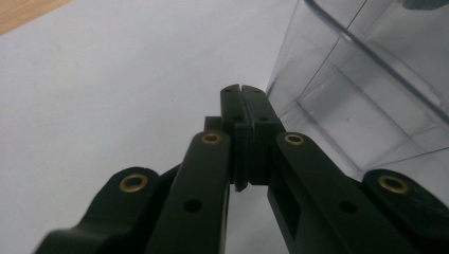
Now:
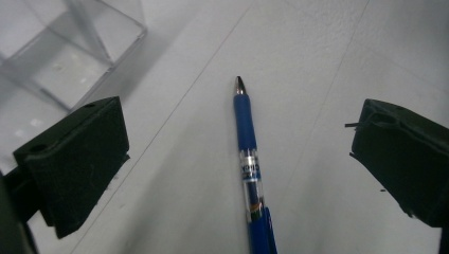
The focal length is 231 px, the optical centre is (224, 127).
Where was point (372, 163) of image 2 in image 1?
on the gripper
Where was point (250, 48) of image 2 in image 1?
out of view
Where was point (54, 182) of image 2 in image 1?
on the gripper
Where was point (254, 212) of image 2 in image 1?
out of view
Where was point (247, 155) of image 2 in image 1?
out of view
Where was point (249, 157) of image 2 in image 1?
out of view
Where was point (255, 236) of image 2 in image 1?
out of view
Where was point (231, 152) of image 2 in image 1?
out of view
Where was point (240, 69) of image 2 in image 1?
out of view
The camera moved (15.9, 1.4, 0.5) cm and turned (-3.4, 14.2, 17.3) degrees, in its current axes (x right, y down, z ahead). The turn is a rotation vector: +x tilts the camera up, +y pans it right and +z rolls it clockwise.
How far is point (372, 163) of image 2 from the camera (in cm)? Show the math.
In image 1: it moves with the camera, so can't triangulate
Depth ~ 7.5 cm
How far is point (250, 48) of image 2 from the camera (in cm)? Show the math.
In image 1: out of view, so can't triangulate
Depth ~ 18.5 cm
